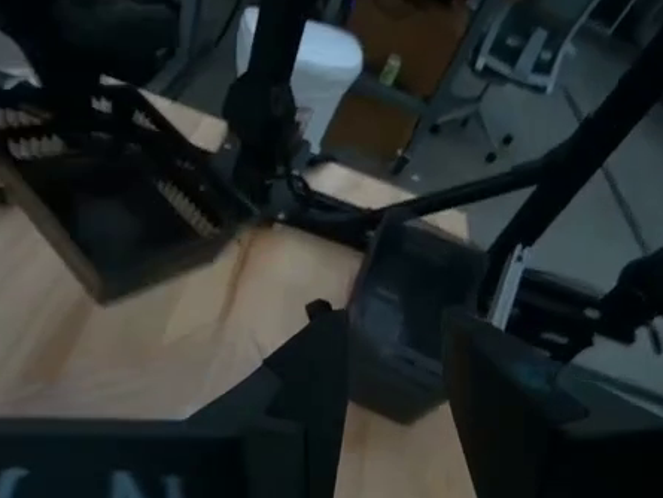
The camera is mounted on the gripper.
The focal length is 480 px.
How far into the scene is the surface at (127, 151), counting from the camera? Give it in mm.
approx. 372 mm
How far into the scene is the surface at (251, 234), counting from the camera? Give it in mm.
approx. 656 mm
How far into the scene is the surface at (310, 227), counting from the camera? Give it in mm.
approx. 693 mm
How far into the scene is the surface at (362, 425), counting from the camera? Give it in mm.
approx. 509 mm
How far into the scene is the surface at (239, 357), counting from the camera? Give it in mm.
approx. 520 mm
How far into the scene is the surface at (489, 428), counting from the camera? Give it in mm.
approx. 79 mm
